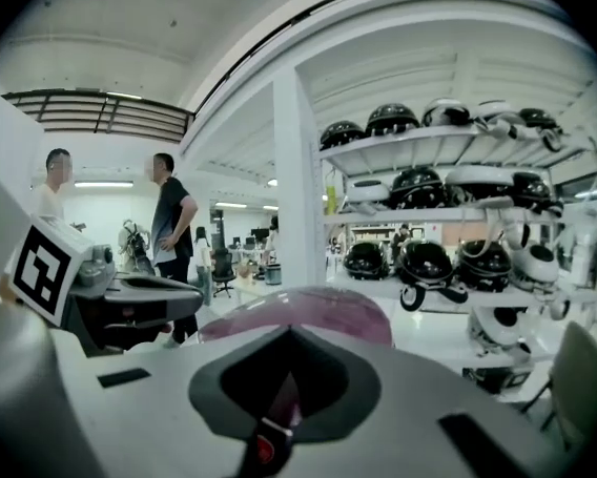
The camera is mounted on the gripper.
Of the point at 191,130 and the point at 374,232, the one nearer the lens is the point at 191,130.
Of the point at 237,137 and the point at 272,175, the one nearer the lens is the point at 237,137.
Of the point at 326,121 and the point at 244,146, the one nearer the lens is the point at 326,121.
